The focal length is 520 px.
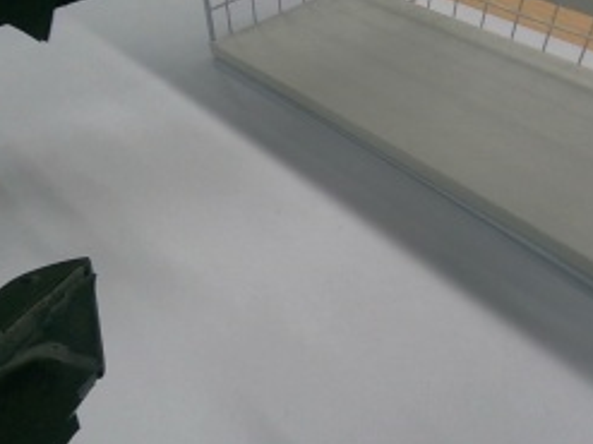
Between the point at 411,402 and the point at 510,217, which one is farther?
the point at 510,217

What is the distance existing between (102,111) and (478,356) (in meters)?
0.283

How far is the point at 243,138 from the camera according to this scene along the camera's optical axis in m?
0.331

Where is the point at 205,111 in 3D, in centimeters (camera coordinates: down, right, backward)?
(-7.3, -6.0, -35.2)

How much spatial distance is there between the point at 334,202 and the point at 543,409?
143 millimetres

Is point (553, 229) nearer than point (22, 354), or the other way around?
point (22, 354)

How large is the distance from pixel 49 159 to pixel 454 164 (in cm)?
24.0

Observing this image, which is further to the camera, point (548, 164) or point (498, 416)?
point (548, 164)

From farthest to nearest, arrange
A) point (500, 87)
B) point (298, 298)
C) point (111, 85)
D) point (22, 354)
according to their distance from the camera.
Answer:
point (111, 85) → point (500, 87) → point (298, 298) → point (22, 354)

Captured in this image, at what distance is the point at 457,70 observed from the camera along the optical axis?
1.140 ft

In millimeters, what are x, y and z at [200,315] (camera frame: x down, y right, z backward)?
(43, -44, -239)

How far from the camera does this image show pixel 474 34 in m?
0.381

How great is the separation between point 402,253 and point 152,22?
0.311m

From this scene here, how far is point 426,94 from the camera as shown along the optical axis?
328mm

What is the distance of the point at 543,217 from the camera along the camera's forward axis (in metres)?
0.249

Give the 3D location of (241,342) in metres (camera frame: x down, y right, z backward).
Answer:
(0.053, -0.024, -0.228)

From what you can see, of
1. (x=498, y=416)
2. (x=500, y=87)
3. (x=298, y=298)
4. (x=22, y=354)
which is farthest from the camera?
(x=500, y=87)

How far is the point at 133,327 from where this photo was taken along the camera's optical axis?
0.236 meters

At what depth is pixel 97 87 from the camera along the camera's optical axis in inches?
14.93

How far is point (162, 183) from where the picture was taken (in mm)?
304

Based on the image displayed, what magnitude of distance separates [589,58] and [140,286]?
0.338m

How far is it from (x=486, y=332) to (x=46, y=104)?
1.043 feet

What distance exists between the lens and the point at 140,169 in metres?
0.314
